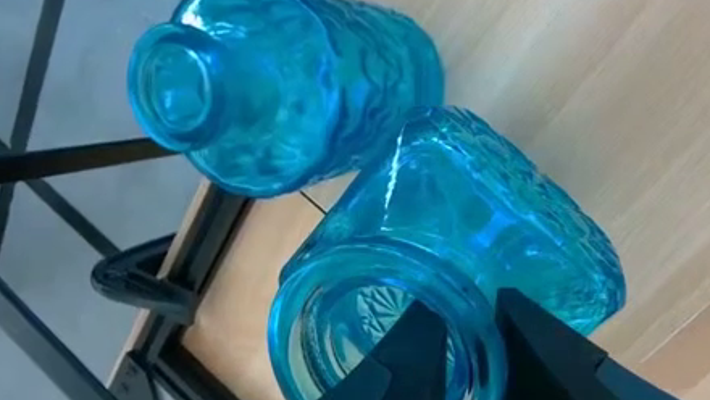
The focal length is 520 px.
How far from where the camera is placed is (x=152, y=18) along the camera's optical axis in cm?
139.2

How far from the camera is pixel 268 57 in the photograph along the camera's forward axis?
134 millimetres

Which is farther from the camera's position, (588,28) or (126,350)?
(126,350)

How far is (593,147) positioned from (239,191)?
128 millimetres

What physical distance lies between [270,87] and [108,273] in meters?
0.263

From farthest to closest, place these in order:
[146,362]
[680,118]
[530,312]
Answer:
[146,362], [680,118], [530,312]

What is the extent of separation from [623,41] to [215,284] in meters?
0.277

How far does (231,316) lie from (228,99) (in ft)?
0.809

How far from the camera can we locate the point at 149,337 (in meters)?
0.364

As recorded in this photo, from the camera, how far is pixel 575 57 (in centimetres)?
18.5

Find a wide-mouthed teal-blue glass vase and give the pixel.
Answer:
(446, 304)

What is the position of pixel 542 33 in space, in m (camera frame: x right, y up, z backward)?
(0.070, 0.062, -0.189)

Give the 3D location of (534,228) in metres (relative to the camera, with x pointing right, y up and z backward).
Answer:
(0.040, -0.006, -0.111)

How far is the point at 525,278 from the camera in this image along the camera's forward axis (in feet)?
0.363

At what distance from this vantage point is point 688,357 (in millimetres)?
223

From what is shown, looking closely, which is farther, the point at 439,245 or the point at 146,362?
the point at 146,362

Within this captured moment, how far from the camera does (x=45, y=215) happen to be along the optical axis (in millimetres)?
1773

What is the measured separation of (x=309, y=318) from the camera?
0.342 ft
